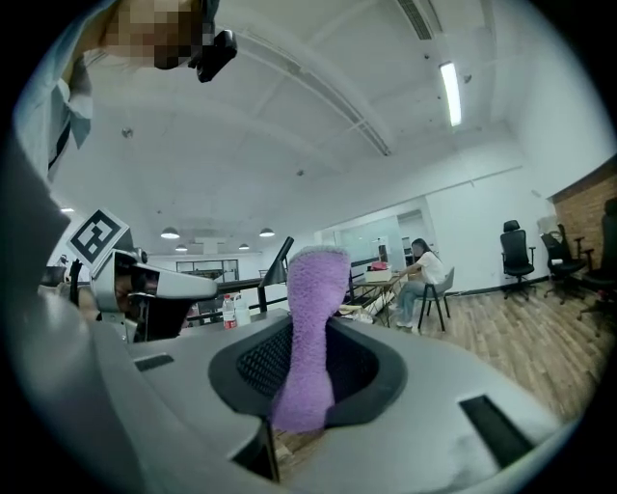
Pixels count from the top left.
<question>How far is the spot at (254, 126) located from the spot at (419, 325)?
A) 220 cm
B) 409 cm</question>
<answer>B) 409 cm</answer>
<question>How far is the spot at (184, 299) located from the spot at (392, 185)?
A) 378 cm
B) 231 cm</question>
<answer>A) 378 cm</answer>
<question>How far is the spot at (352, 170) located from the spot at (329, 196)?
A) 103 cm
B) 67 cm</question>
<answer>A) 103 cm</answer>
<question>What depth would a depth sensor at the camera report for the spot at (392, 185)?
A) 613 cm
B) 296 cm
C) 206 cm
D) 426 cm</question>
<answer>B) 296 cm</answer>
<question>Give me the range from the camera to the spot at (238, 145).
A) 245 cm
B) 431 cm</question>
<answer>A) 245 cm</answer>
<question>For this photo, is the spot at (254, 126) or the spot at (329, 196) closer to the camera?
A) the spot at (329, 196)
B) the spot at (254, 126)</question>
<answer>B) the spot at (254, 126)</answer>
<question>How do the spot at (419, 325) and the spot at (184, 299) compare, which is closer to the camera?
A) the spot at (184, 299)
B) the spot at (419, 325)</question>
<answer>A) the spot at (184, 299)</answer>
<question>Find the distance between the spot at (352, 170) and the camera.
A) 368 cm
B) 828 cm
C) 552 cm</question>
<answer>A) 368 cm</answer>
